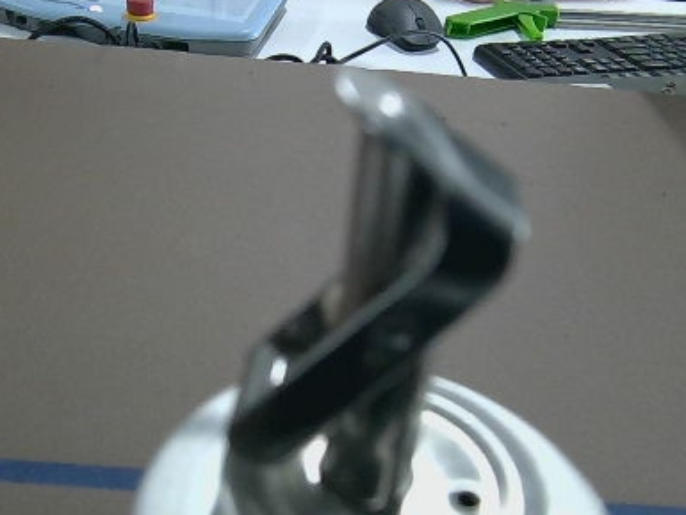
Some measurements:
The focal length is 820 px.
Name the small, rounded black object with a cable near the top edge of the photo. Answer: computer mouse
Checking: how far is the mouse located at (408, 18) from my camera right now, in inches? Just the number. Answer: 38.2
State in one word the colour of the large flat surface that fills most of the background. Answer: Brown
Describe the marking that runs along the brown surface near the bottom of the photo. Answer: It is a straight blue stripe that runs across the surface.
